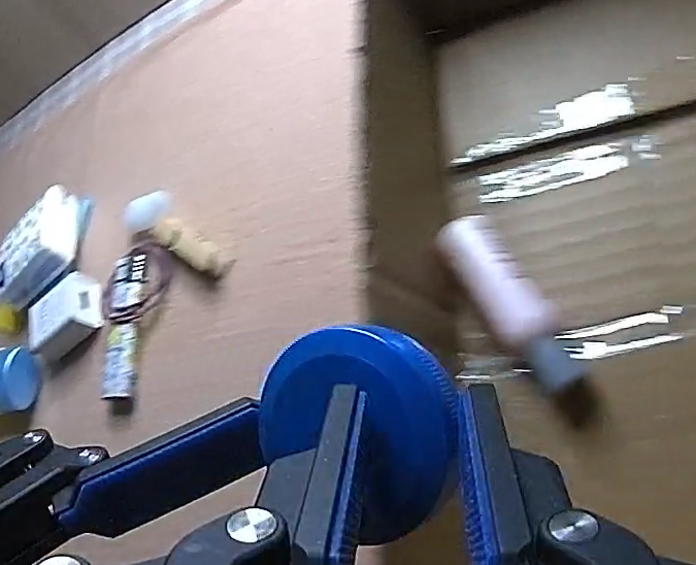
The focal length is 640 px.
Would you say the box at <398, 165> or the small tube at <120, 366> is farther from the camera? small tube
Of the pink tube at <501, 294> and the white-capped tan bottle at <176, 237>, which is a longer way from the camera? white-capped tan bottle
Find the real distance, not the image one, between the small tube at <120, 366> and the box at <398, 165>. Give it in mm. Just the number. 197
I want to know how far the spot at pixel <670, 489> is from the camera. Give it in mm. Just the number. 173
